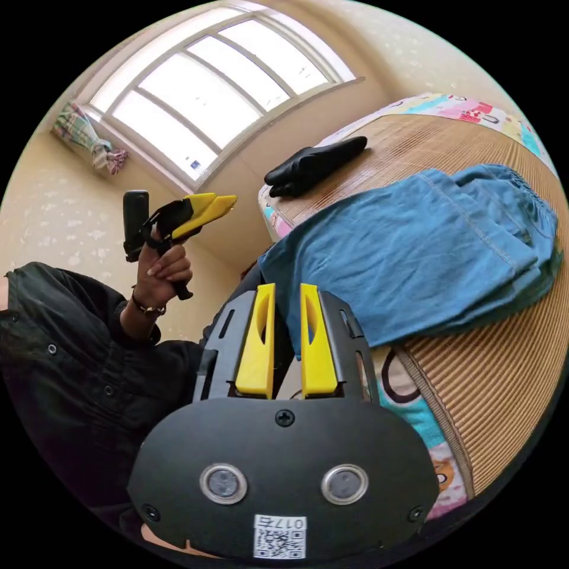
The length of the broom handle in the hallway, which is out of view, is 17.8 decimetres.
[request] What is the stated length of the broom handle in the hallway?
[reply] The stated length of the broom handle is 17.8 decimetres.
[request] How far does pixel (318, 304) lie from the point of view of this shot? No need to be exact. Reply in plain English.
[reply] Approximately 98 mm.
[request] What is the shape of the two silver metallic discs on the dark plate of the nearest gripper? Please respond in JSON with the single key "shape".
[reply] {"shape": "circular"}
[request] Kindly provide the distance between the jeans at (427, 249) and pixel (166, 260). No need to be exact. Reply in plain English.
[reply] My estimate is 335 mm.
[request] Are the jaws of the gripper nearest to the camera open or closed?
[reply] They are open.
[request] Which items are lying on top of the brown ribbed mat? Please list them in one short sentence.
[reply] A blue garment and a black object are lying on the mat.
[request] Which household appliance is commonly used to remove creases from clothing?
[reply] A clothes iron
